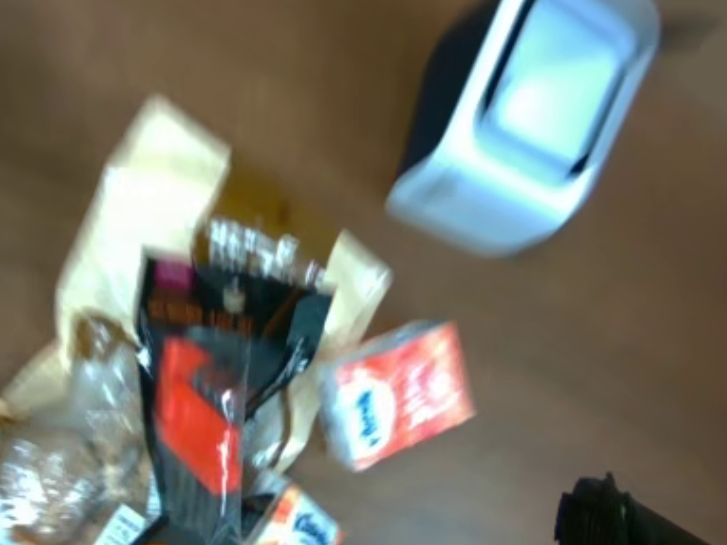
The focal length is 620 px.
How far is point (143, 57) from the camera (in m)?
0.30
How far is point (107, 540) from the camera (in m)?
0.24
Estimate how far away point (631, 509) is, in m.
0.08
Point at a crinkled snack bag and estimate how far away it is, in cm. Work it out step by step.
Pixel: (395, 390)
Endpoints: (372, 343), (418, 441)
Span in the image = sqrt((418 - 372)^2 + (441 - 343)^2) = 108 px
Physical span ≈ 5.5 cm
Distance = focal length * physical span / span in the image = 620 * 5.5 / 108 = 31.6 cm
